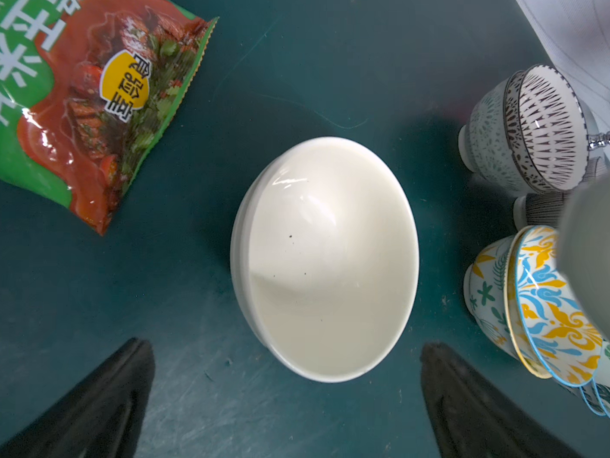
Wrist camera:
If a marble started at the sprig-patterned bowl at (565, 338) and rolled straight toward the left edge of the photo, would it cross the photo's centre line?
[1] no
[2] yes
[2]

Swinging the camera to the right, is the sprig-patterned bowl at (565, 338) lost from view earlier or later than the middle of the current shot?
[1] later
[2] earlier
[1]

